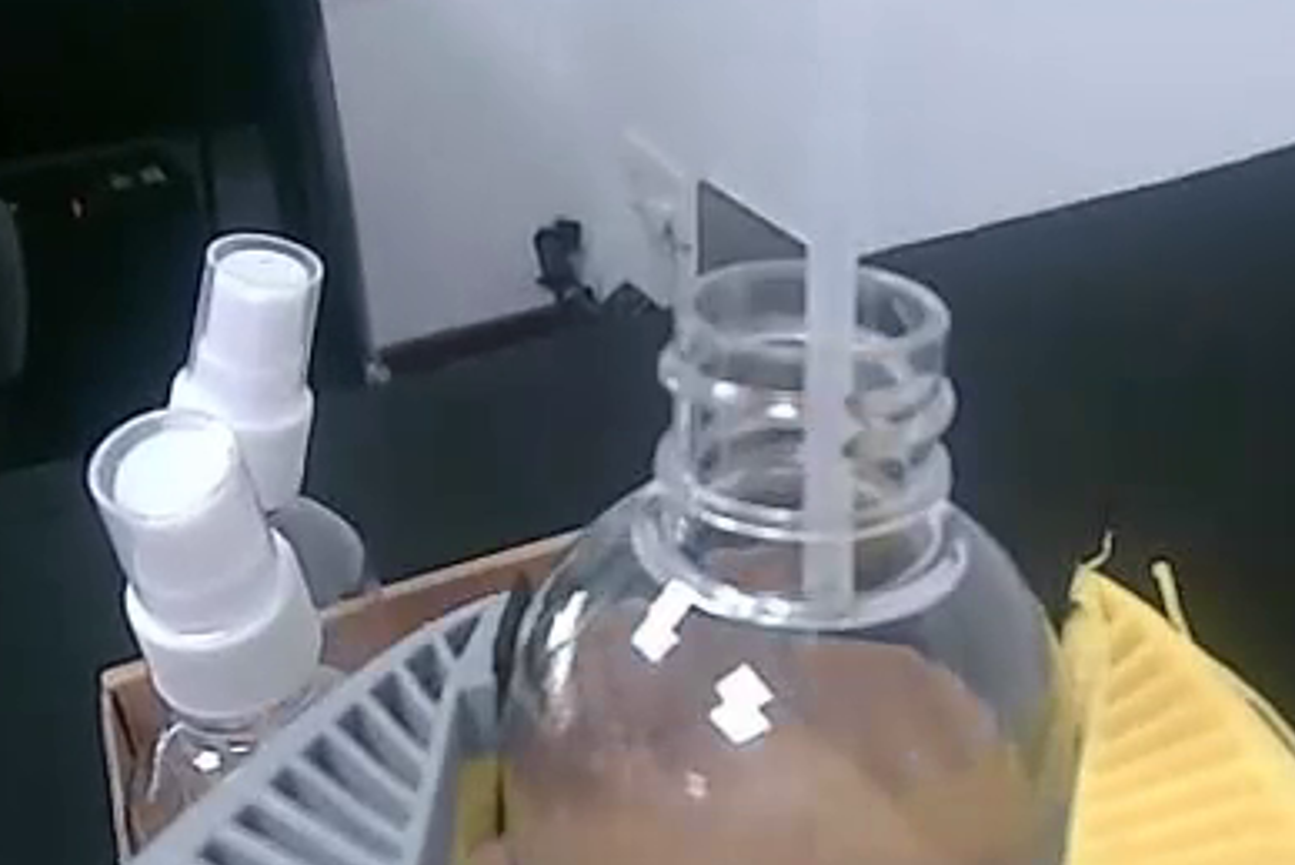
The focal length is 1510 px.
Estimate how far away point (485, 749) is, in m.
0.116
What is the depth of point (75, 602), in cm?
42.2
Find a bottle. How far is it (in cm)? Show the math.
Position in the image: (789, 796)
Endpoints: (505, 719), (1069, 719)
Size in pixels = 1069 - 505 = 564 px
True size ≈ 4.3 cm
Depth = focal length * true size / size in pixels = 1510 * 4.3 / 564 = 11.5 cm
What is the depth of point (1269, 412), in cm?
51.2
